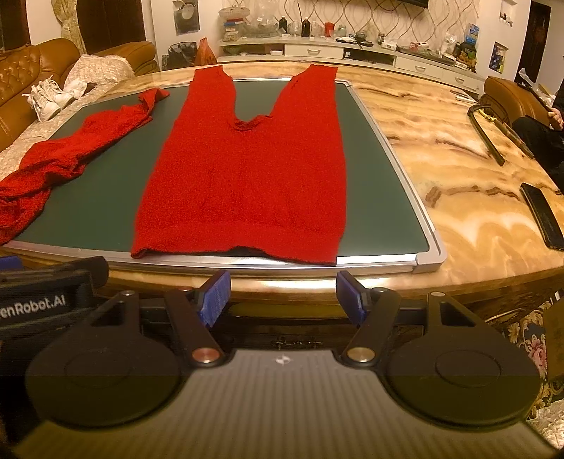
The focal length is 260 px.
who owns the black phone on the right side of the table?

Can't tell who owns it from a photo.

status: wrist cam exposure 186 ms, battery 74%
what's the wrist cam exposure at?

Wrist cam exposure is 186 ms.

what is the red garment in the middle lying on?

It's lying on a dark green board with a silver border, on top of the table.

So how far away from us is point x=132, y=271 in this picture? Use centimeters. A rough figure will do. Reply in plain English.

The image puts point x=132, y=271 at a depth of 27cm.

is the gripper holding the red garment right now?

No, the garment is lying flat and the gripper fingers are empty.

